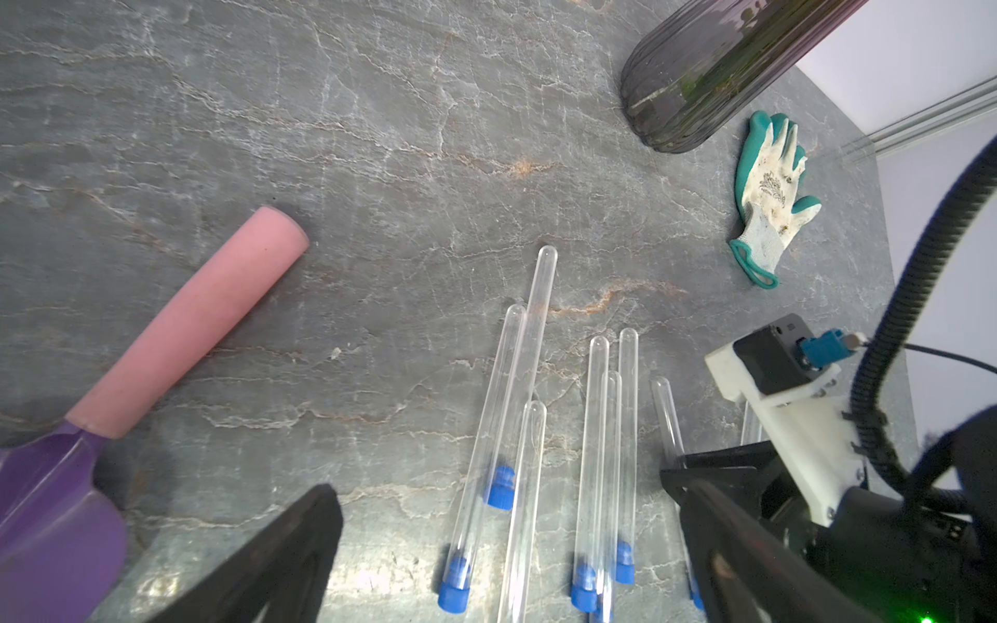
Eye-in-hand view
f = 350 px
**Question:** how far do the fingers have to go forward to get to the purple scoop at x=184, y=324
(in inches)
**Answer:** Roughly 2.3 inches.

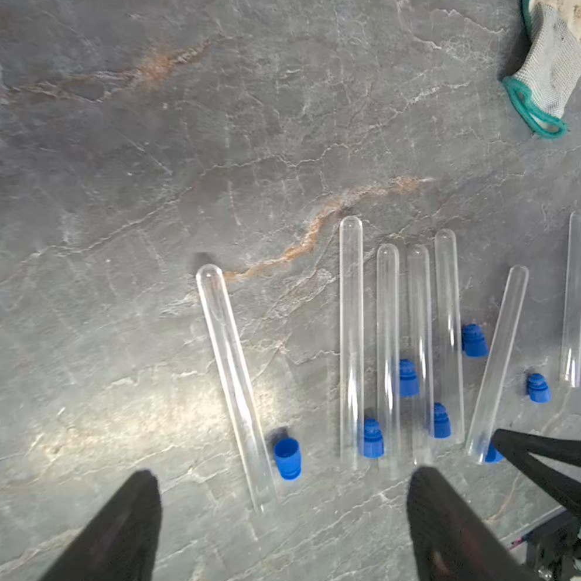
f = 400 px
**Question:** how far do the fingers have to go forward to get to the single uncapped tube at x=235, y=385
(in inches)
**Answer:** Roughly 3.9 inches.

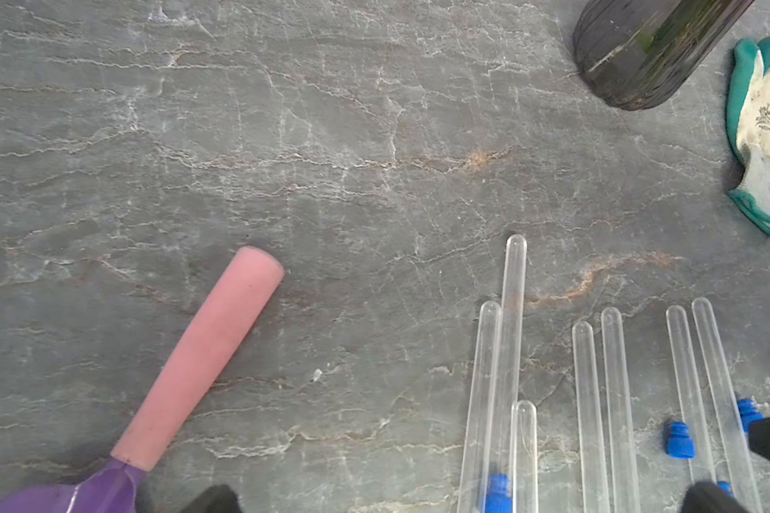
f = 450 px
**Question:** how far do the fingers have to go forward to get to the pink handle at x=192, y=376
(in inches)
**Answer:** Roughly 3.8 inches.

